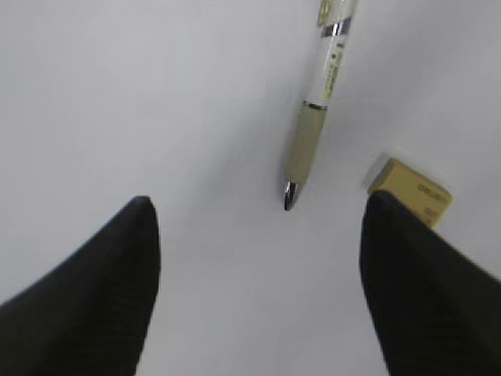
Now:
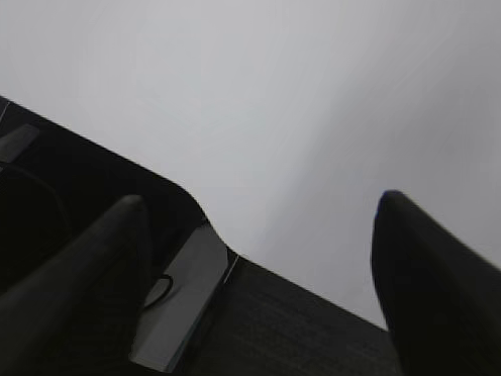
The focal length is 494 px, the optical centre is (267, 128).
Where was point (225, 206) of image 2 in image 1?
out of view
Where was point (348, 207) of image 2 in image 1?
out of view
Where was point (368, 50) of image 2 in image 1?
hidden
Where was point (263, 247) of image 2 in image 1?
out of view
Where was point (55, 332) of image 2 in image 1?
on the gripper
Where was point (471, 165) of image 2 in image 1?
out of view
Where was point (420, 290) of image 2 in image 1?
on the gripper
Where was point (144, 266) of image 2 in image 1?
on the gripper
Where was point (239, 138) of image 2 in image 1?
out of view
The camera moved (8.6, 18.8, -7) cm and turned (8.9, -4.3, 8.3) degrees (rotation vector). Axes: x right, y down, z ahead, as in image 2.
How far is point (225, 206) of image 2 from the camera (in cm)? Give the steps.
Match in image 1: out of view, so can't triangulate
Depth ≈ 32.2 cm
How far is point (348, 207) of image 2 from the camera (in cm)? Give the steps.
Match in image 1: out of view, so can't triangulate
Depth ≈ 31.8 cm
